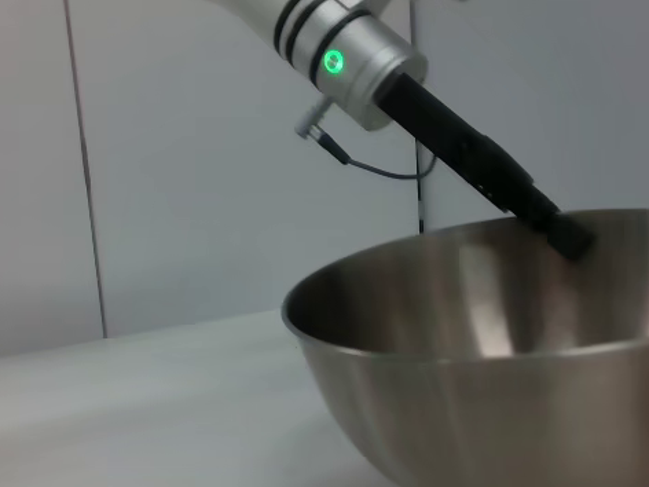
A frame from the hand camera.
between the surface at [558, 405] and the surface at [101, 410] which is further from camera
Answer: surface at [101, 410]
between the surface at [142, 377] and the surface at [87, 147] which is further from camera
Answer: surface at [87, 147]
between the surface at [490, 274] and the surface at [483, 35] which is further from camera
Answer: surface at [483, 35]
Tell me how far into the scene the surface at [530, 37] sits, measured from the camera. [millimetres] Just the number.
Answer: 850
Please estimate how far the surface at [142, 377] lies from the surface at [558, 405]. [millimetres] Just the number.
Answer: 475
